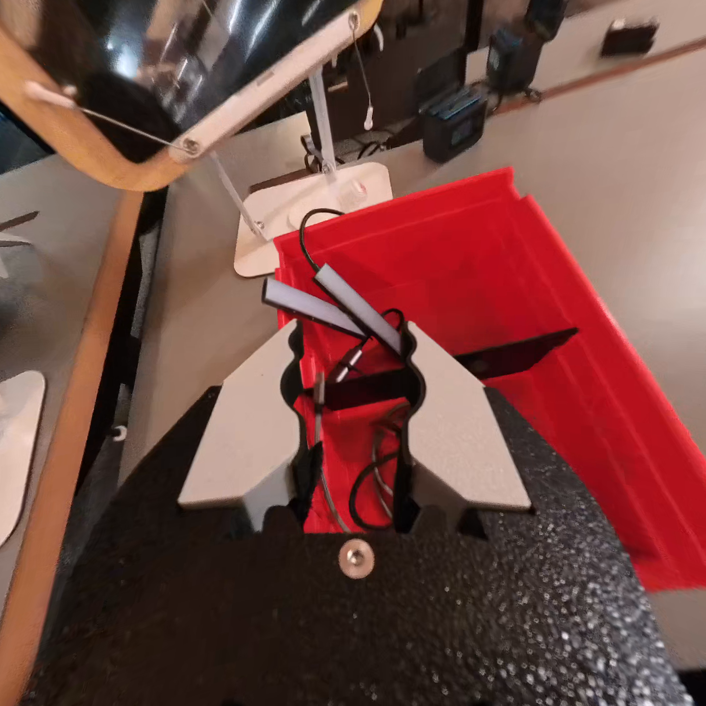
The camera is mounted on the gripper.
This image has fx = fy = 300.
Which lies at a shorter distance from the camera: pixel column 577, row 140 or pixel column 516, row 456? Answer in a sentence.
Of pixel column 577, row 140 and pixel column 516, row 456, the lower depth value goes to pixel column 516, row 456.
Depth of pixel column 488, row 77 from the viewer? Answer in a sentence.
From the lens, pixel column 488, row 77 is about 45.5 cm away.
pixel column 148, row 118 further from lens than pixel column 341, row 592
yes
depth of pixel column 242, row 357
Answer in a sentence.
Measured from the camera, pixel column 242, row 357 is 35.0 cm away.
